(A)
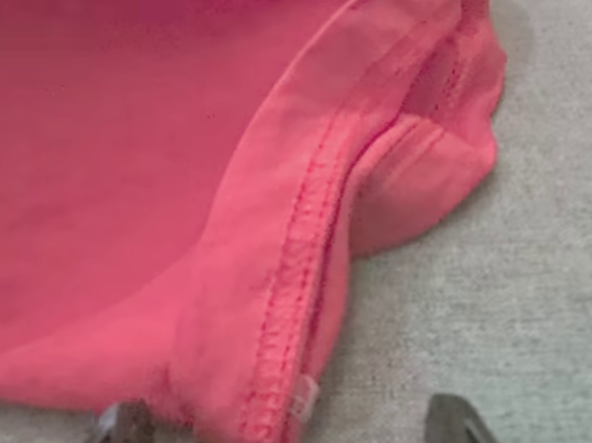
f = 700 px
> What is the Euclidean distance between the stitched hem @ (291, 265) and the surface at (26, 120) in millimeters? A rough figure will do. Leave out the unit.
76
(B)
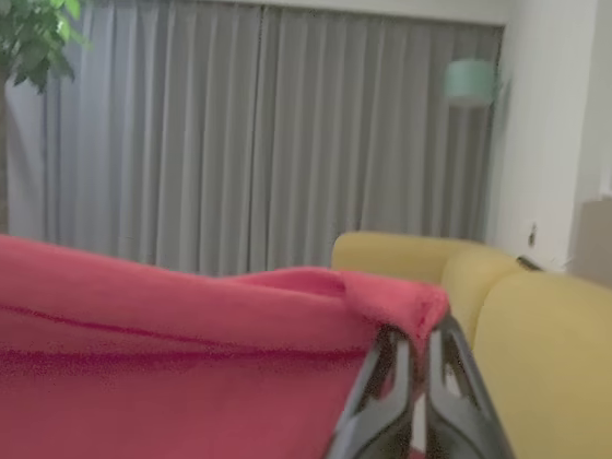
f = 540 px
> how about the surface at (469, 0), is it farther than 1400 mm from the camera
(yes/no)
yes
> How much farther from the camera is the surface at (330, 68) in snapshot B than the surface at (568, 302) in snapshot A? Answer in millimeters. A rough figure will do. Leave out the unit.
3528
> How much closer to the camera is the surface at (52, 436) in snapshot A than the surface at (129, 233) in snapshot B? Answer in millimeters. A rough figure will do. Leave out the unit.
3760
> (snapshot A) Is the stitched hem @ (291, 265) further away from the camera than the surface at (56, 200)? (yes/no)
no
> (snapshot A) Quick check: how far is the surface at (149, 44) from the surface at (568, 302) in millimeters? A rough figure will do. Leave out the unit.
106
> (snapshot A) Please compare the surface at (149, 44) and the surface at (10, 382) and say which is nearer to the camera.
surface at (10, 382)
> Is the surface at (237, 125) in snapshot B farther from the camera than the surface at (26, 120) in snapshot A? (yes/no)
yes
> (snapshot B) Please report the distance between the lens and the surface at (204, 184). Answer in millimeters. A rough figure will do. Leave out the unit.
3788
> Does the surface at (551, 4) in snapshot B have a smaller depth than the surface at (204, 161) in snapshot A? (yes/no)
no
